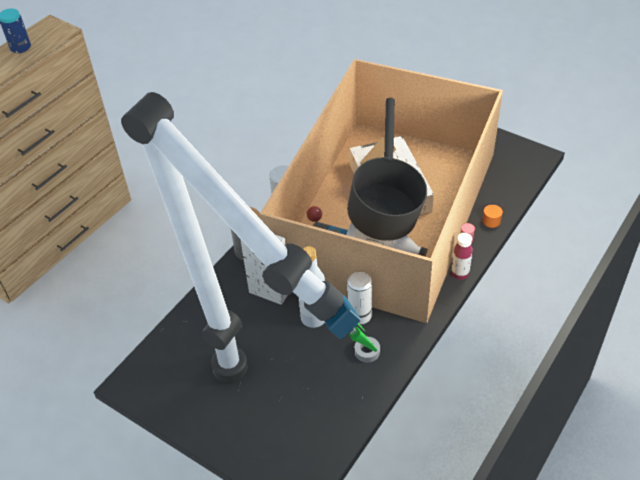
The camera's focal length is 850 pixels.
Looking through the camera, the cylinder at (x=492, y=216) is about 7 feet away.
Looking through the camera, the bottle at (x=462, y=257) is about 6 feet away.
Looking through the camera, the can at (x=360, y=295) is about 6 feet away.
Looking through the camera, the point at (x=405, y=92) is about 7 feet away.
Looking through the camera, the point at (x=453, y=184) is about 7 feet away.
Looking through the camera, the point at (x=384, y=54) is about 14 feet away.
